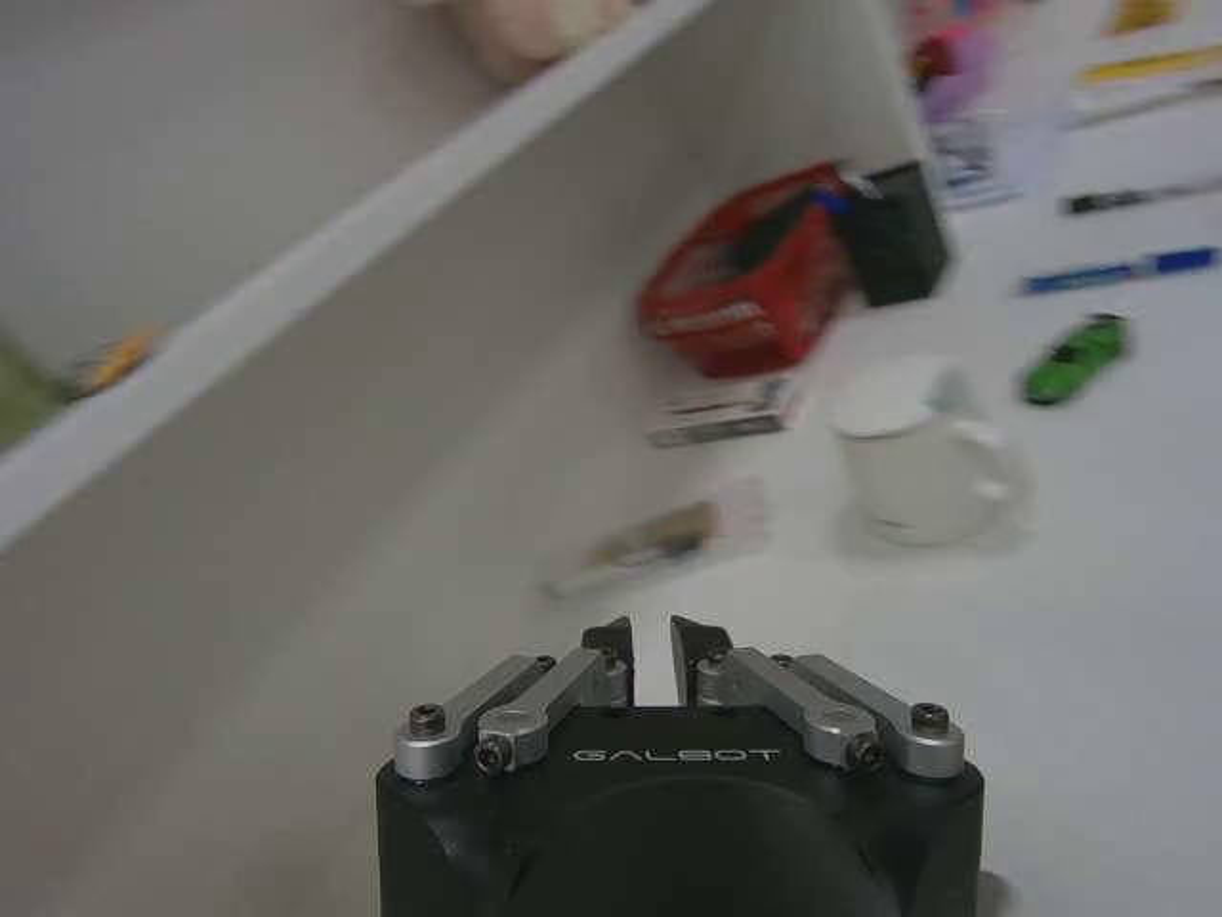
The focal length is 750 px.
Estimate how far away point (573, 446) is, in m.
0.731
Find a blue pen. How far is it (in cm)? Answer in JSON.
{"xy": [1117, 274], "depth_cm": 58.4}
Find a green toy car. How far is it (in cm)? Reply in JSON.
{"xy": [1074, 362], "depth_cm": 51.5}
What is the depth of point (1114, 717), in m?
0.334
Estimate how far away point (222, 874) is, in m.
0.492
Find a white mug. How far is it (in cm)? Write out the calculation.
Pixel: (917, 461)
Endpoints: (860, 373), (975, 537)
Size in the image = √((975 − 860)² + (537 − 373)²) = 200 px
Physical size ≈ 12.5 cm
Depth = focal length × physical size ÷ size in the image = 750 × 12.5 ÷ 200 = 46.9 cm
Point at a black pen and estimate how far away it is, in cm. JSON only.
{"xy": [1137, 197], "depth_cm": 65.7}
